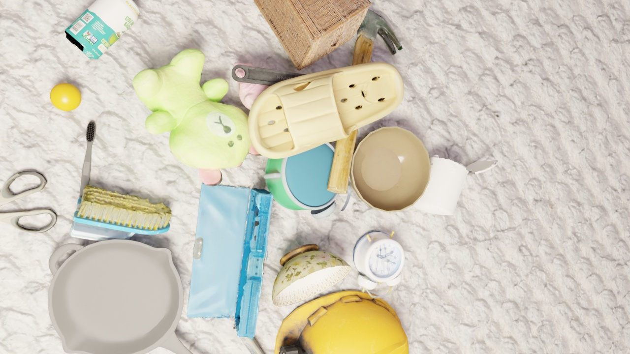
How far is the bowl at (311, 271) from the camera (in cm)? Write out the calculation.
Endpoints: (273, 303), (348, 264)
Actual span ≈ 14.4 cm
Span in pixels = √((348 - 273)² + (303 - 264)²) = 85 px
Focal length ≈ 450 px
Distance = focal length · actual span / span in pixels = 450 · 14.4 / 85 = 76.2 cm
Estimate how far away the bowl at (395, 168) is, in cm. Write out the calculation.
Endpoints: (389, 126), (389, 211)
Actual span ≈ 15.4 cm
Span in pixels = 211 - 126 = 85 px
Distance = focal length · actual span / span in pixels = 450 · 15.4 / 85 = 81.5 cm
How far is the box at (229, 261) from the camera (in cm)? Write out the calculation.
Endpoints: (256, 189), (238, 336)
Actual span ≈ 23.7 cm
Span in pixels = √((256 - 238)² + (336 - 189)²) = 148 px
Distance = focal length · actual span / span in pixels = 450 · 23.7 / 148 = 72.1 cm
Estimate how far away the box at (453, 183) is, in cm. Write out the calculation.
Endpoints: (413, 206), (496, 161)
Actual span ≈ 17.9 cm
Span in pixels = √((496 - 413)² + (206 - 161)²) = 94 px
Distance = focal length · actual span / span in pixels = 450 · 17.9 / 94 = 85.7 cm
